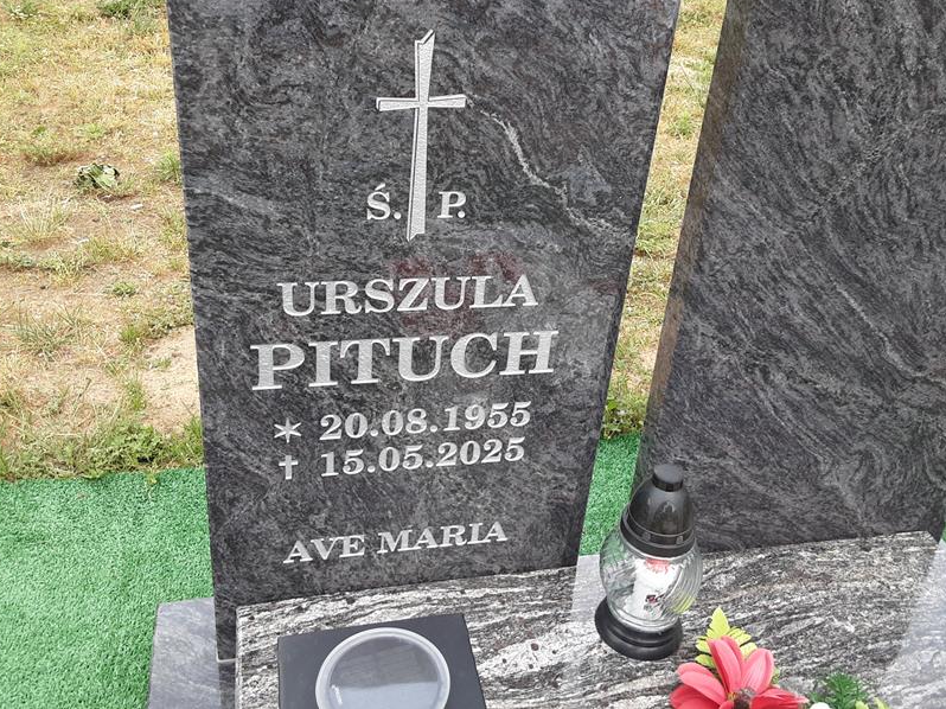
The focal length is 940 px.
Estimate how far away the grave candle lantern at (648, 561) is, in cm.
133.1
